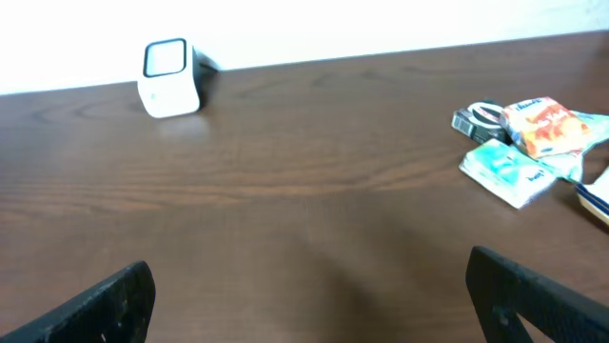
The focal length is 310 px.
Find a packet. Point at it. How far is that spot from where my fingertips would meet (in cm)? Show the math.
Where the fingertips would meet: pixel (301, 283), depth ≈ 9.5 cm
Packet: pixel (496, 165), depth ≈ 32.2 cm
Forward = object depth - fingertip depth = 32.2 - 9.5 = 22.7 cm
Right of the fingertips ≈ 20.4 cm
Down from the fingertips ≈ -4.0 cm
Distance = sqrt(forward^2 + right^2 + down^2) = sqrt(22.7^2 + 20.4^2 + (-4.0)^2) = 30.8 cm
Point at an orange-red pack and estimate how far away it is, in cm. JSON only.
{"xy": [546, 130], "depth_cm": 32.2}
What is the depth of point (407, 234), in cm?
31.0
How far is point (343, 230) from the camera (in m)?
0.32
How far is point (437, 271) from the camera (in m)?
0.28
